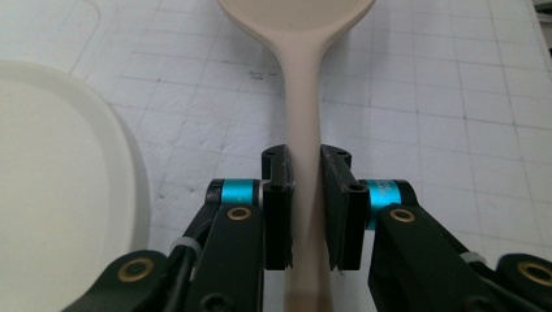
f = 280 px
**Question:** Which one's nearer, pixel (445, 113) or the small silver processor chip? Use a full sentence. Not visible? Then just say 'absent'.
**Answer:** absent

**Question:** what depth is the handle at
(Unit: millimeters) Use a full sentence. Not visible? Then just say 'absent'.
**Answer:** The handle sits 112mm from the camera.

